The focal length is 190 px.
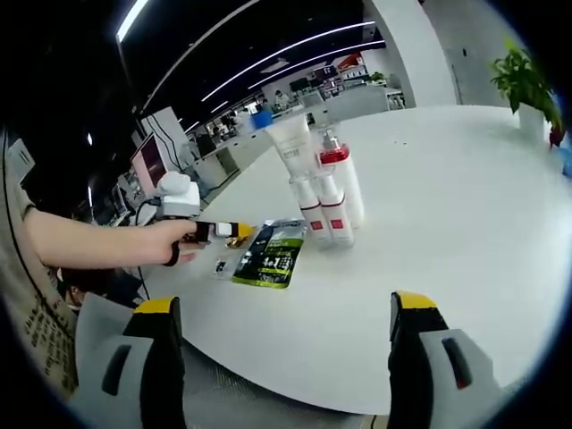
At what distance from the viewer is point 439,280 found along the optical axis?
0.151m

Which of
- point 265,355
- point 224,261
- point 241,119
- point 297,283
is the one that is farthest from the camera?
point 241,119

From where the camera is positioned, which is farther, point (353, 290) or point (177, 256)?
point (177, 256)

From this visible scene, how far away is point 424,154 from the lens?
1.182 feet

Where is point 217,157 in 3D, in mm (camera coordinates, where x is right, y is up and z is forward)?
(-1376, 1139, 3551)

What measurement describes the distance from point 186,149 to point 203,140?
53.0cm

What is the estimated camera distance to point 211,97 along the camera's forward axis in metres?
4.367

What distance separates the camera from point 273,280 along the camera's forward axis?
10.60 inches

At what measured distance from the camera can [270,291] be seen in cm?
25.5

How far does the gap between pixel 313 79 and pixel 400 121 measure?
4.648 m

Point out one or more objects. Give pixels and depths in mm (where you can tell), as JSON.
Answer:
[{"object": "green sachet", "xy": [273, 256], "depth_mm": 310}, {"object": "clear sachet", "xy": [221, 265]}, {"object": "white table", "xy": [501, 241]}]

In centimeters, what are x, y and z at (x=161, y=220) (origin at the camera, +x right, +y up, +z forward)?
(-20.4, -1.1, 26.2)

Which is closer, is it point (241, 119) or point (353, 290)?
point (353, 290)

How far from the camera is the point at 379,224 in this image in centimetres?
26.7

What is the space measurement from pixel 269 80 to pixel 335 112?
4634mm

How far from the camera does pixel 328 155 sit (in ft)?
0.752

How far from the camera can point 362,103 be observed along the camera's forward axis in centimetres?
95.1

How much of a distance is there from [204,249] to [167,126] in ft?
15.380
